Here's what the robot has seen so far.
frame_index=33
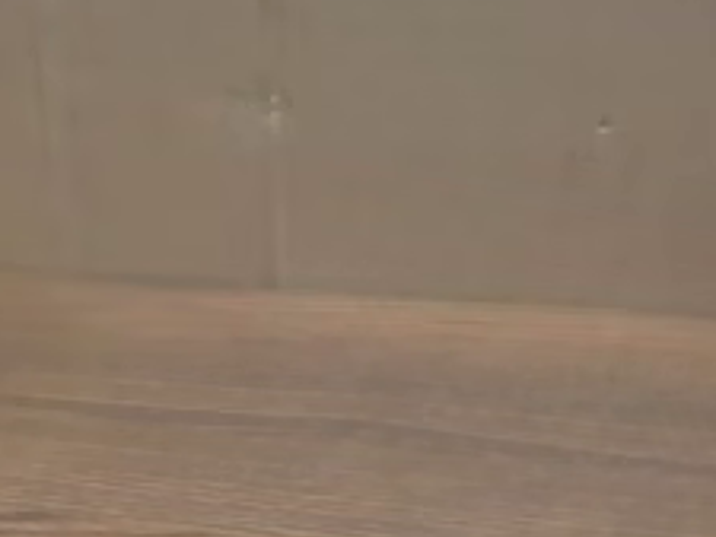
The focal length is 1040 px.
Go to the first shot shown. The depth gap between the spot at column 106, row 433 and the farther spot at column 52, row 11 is 5 in.
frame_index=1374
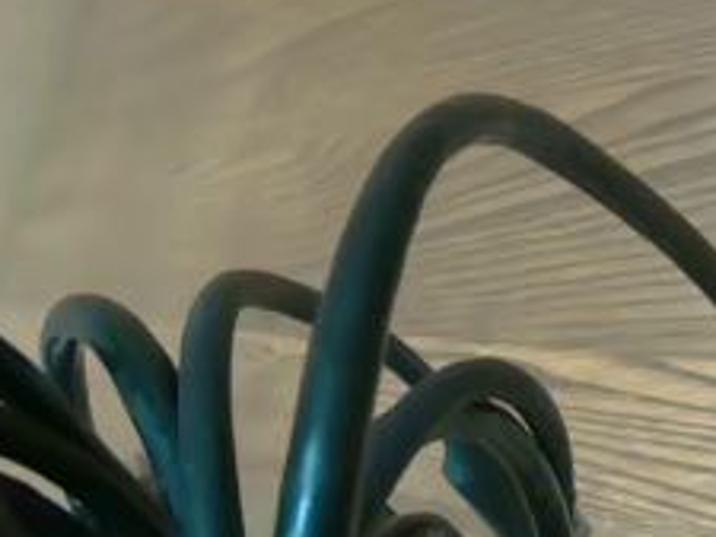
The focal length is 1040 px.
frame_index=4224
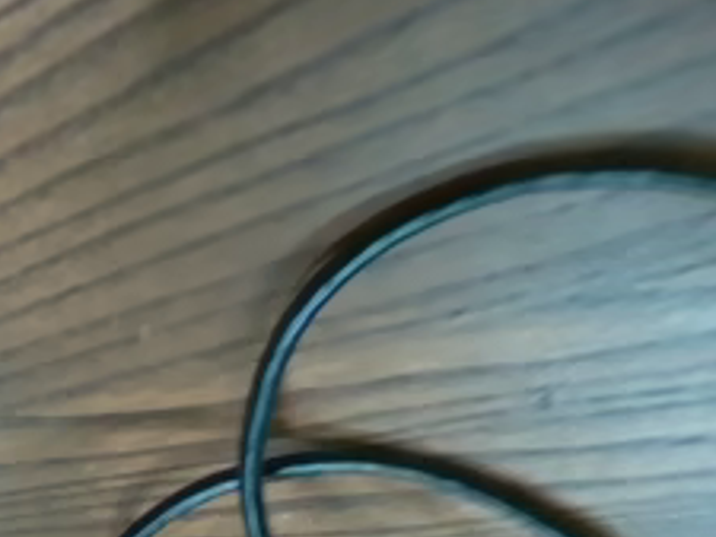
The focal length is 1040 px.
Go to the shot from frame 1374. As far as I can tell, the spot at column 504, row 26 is 21 in from the camera.
